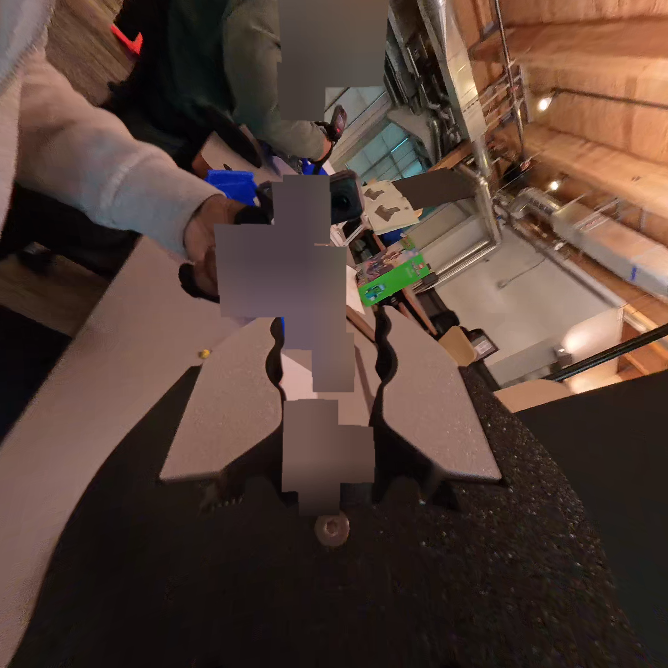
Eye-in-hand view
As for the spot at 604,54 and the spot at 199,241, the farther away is the spot at 604,54.
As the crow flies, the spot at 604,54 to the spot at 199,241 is 3.91 meters.
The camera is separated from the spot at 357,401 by 0.67 meters.
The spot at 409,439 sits 0.07 meters from the camera.
